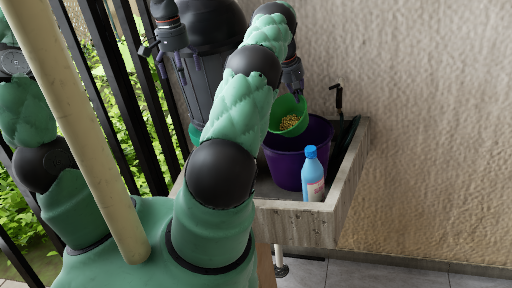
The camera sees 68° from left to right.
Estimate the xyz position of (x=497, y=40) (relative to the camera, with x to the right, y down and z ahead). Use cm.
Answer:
(81.8, -35.0, 127.9)

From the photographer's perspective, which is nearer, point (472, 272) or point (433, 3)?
point (433, 3)

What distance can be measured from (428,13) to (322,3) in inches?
14.22

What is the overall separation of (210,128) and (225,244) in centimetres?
19.6

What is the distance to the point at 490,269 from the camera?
1.840 m

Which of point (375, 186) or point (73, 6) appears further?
point (73, 6)

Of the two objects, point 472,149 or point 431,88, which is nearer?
point 431,88

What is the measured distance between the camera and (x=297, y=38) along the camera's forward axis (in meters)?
1.456

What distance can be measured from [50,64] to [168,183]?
2.112 meters

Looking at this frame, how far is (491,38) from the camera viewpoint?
1281mm

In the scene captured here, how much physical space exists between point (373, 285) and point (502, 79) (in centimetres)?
114.7

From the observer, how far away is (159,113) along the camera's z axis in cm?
164.8

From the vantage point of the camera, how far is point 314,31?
4.671ft

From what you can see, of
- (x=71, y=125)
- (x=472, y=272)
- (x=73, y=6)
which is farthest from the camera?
(x=73, y=6)

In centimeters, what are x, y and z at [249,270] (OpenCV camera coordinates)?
(-1.3, 24.7, 73.8)

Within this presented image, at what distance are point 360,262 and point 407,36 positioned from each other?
1245 millimetres

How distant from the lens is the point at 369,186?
1763 mm

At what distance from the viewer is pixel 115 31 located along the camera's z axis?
6175 mm

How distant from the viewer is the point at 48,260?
239.0 centimetres

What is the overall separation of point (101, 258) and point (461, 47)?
4.273 feet

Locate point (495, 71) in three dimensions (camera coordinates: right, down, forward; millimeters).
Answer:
(847, -256, 1336)

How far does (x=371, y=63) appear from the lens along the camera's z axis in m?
1.435

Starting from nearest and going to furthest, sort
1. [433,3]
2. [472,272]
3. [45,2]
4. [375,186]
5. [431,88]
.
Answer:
[45,2] → [433,3] → [431,88] → [375,186] → [472,272]
